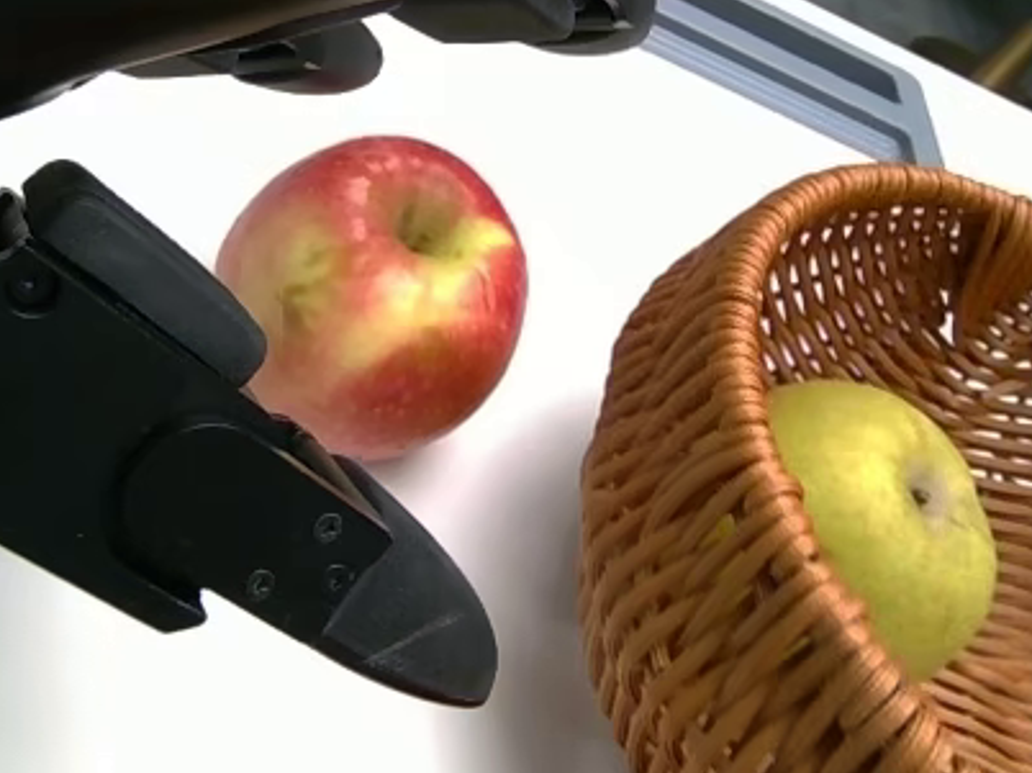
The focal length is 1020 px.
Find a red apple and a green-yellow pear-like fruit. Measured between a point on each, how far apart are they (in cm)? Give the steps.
Red apple: at (412, 335), depth ≈ 17.7 cm
Green-yellow pear-like fruit: at (892, 502), depth ≈ 18.9 cm
Gap in the image plane ≈ 9.5 cm
Depth gap = 18.9 - 17.7 = 1.2 cm
Total distance = √(gap in the image plane² + depth gap²) = √(9.5² + 1.2²) = 9.6 cm
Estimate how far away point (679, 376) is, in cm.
17.5
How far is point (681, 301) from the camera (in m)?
0.190
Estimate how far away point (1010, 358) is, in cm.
26.2
